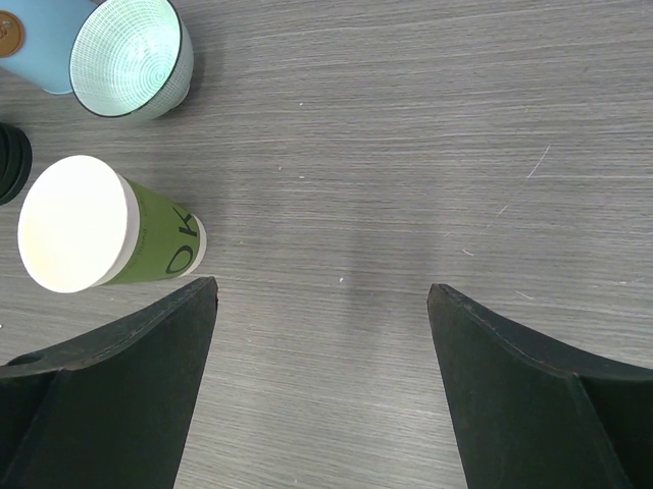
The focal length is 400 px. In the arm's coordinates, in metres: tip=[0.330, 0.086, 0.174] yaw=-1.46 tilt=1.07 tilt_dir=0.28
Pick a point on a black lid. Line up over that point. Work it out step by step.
Black lid: at (10, 161)
Where the gripper would land: (385, 302)
Gap right in the image ~ -0.372 m
Gap up in the image ~ 0.138 m
Image right, in the arm's axes = (cos(yaw), sin(yaw)) = (cos(-1.46), sin(-1.46)) = (0.111, -0.994)
Image up, in the arm's axes = (-sin(yaw), cos(yaw)) = (0.994, 0.111)
Move = gap right * image right + gap up * image up = -0.372 * (0.111, -0.994) + 0.138 * (0.994, 0.111) = (0.096, 0.385) m
Target = tip + move = (0.330, 0.086) + (0.096, 0.385) = (0.426, 0.471) m
Length of the move = sqrt(0.096**2 + 0.385**2) = 0.397 m
Lined up before the move (within 0.02 m)? 0.397 >= 0.02, so no
